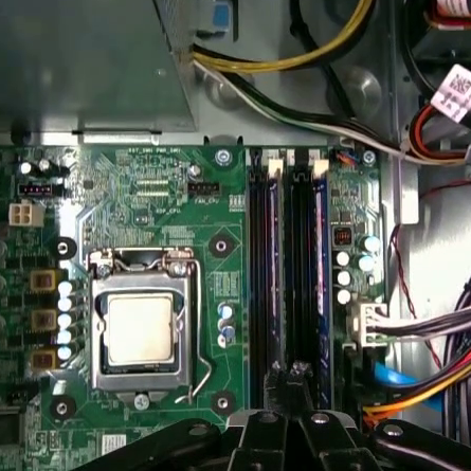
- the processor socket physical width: 3.0 cm
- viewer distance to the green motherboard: 20.3 cm
